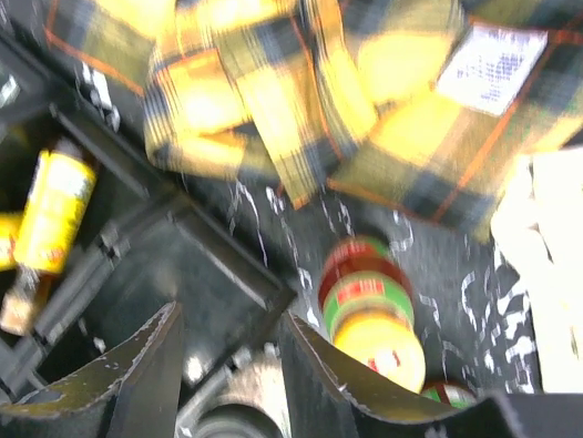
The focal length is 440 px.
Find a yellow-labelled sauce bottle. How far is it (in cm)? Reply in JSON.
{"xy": [64, 180], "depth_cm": 32.8}
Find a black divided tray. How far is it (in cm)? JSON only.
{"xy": [147, 250], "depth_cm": 37.2}
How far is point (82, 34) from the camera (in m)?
0.30
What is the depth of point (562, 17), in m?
0.24
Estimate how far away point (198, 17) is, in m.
0.28
